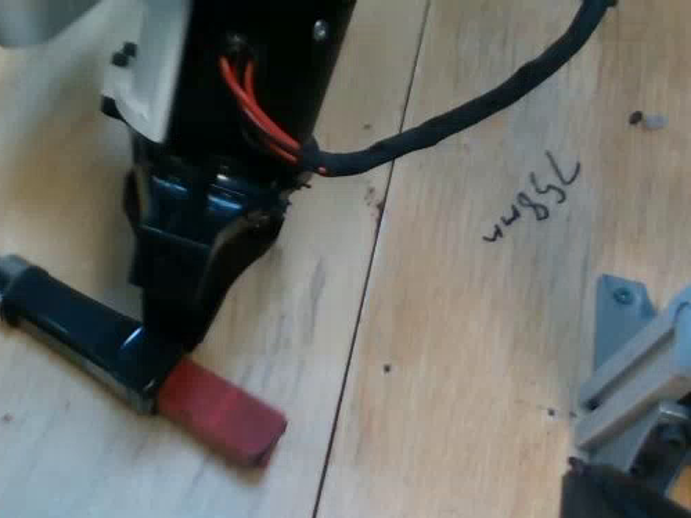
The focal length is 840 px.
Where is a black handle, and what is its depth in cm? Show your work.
Pixel: (99, 338)
Edge pixels: (7, 288), (163, 380)
Size in pixels = √((163 - 7)² + (380 - 288)²) = 181 px
True size ≈ 7.2 cm
Distance = focal length × true size / size in pixels = 840 × 7.2 / 181 = 33.4 cm
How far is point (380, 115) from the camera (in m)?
0.409
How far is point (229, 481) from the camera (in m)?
0.320
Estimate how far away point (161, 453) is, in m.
0.323
